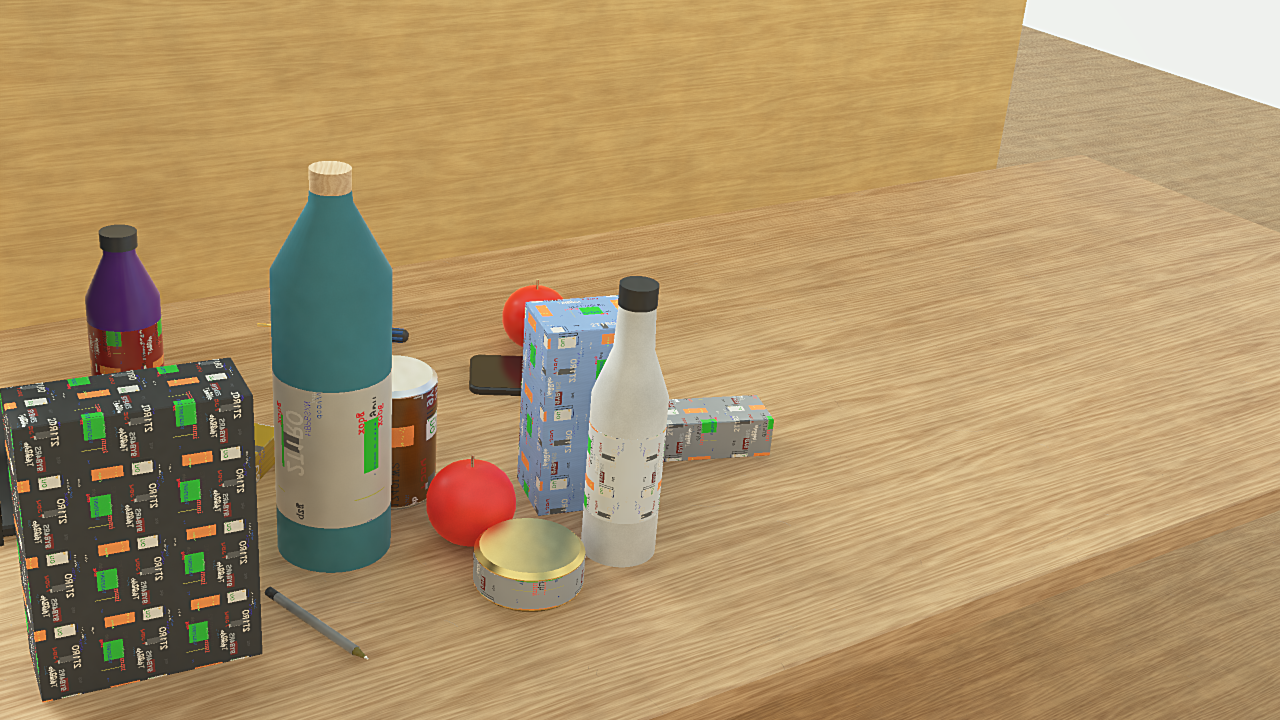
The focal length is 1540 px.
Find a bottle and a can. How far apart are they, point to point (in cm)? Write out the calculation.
Bottle: pixel (626, 436), depth ≈ 116.6 cm
Can: pixel (528, 564), depth ≈ 114.7 cm
Difference in the image plane ≈ 11.9 cm
Depth difference = 116.6 - 114.7 = 1.9 cm
Total distance = sqrt(difference in the image plane^2 + depth difference^2) = sqrt(11.9^2 + 1.9^2) = 12.1 cm
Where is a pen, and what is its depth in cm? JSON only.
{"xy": [315, 622], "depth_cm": 111.0}
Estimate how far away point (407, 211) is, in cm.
191.6
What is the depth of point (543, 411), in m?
1.23
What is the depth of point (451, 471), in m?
1.21
